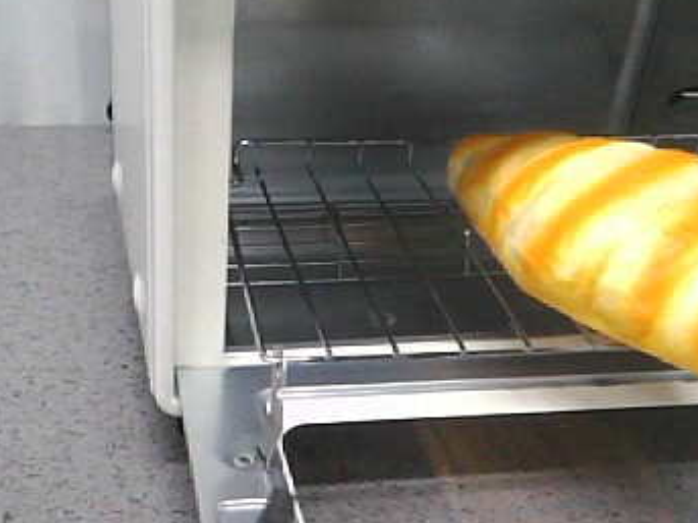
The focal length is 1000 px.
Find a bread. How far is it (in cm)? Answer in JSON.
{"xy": [619, 230], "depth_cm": 32.5}
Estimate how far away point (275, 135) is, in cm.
56.3
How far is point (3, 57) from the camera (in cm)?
68.5
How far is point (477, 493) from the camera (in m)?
0.382
